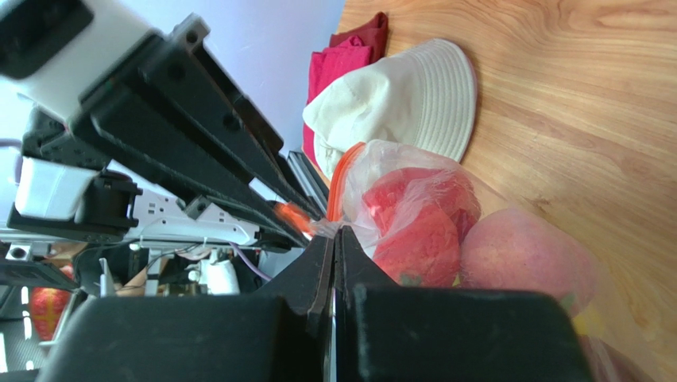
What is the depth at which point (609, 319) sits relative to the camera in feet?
0.811

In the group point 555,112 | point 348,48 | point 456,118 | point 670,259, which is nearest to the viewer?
point 670,259

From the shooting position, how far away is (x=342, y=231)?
0.433ft

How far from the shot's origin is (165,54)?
147mm

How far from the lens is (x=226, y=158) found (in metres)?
0.171

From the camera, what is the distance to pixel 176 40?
15.8cm

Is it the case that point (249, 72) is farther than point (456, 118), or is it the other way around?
point (249, 72)

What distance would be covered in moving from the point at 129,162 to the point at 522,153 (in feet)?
1.061

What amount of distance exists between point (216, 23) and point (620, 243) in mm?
747

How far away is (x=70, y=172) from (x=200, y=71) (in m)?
0.255

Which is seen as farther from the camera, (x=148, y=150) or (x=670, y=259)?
(x=670, y=259)

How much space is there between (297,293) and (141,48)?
142 millimetres

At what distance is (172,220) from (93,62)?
395mm

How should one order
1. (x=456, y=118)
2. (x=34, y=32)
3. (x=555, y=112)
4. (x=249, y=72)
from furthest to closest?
(x=249, y=72), (x=456, y=118), (x=555, y=112), (x=34, y=32)

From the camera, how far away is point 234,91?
20.0 cm

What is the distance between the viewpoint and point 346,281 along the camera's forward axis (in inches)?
3.32

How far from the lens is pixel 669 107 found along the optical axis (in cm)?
23.3

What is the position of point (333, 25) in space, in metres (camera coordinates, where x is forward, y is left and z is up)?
(0.764, 0.003, 0.364)

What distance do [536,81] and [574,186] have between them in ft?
0.352

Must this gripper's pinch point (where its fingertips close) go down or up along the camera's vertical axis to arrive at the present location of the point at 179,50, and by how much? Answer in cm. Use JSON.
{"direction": "up", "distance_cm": 7.8}

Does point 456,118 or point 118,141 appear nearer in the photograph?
point 118,141

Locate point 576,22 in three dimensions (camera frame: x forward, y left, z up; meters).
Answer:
(0.295, -0.210, 0.144)

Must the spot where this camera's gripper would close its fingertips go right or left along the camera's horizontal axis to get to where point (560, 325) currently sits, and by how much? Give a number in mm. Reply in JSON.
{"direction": "right", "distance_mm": 22}

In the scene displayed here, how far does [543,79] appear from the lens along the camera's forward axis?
1.034 feet

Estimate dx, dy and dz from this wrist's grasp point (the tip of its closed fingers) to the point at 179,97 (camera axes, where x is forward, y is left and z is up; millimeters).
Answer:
(4, 69, 59)

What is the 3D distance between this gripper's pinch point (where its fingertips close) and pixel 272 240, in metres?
0.465

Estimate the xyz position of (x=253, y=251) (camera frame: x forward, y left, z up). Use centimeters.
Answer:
(105.4, 25.1, -19.5)
